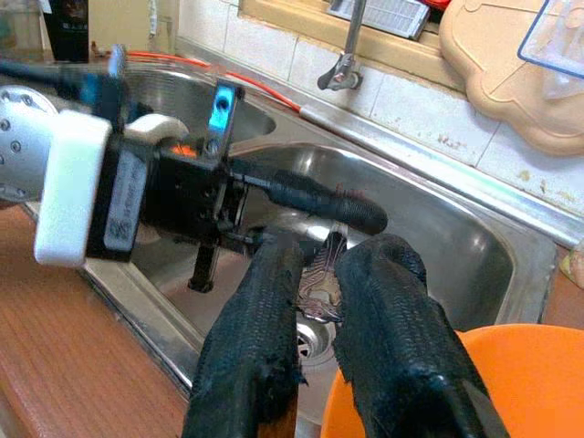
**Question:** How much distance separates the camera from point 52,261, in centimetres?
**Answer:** It's 11.4 centimetres away.

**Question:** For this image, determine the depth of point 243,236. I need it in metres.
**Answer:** Roughly 0.187 metres from the viewpoint.

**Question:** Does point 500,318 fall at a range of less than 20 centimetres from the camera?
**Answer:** no

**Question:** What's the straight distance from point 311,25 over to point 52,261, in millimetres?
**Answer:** It's about 648 millimetres.

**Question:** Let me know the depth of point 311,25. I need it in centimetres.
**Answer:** Depth: 64.8 centimetres.

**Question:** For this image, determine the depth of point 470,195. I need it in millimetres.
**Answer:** I'd say 502 millimetres.

